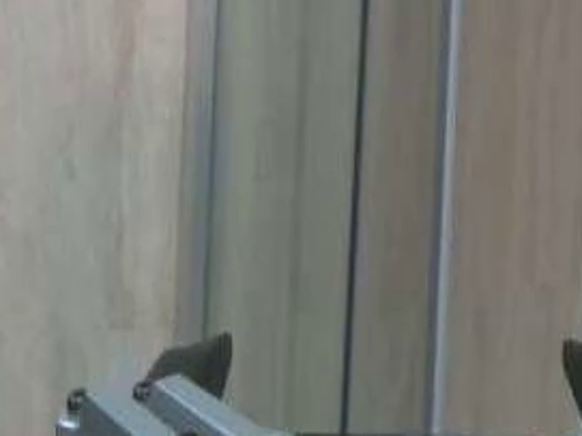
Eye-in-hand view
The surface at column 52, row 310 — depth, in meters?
0.93 m.
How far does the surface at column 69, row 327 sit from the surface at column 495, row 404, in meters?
0.77 m.
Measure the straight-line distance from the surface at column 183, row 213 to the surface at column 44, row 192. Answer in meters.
0.18 m.
